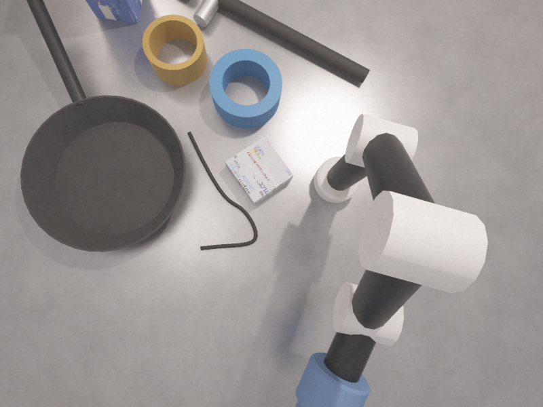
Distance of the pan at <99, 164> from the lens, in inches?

Approx. 21.3 in.

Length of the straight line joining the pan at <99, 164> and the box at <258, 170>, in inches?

Approx. 10.2 in.

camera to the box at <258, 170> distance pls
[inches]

Approx. 20.9 in.

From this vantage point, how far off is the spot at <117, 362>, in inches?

Approx. 19.9 in.

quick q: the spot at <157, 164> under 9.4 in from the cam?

No.

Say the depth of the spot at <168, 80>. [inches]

Approx. 22.1 in.

